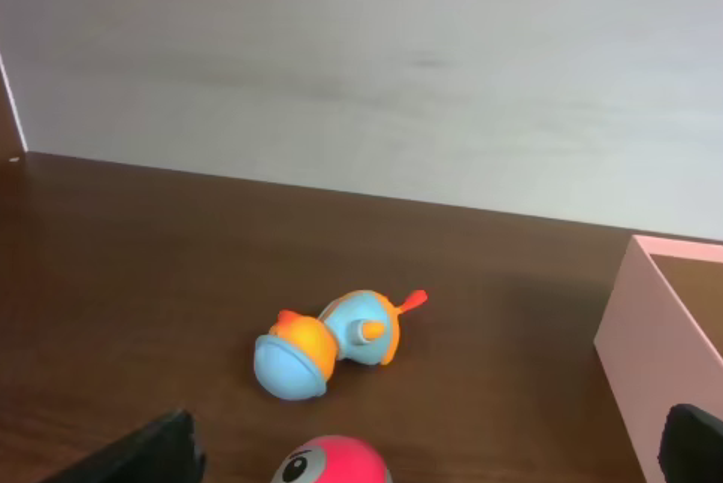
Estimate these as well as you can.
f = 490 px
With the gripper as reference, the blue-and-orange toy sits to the left.
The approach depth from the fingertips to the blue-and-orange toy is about 20 cm.
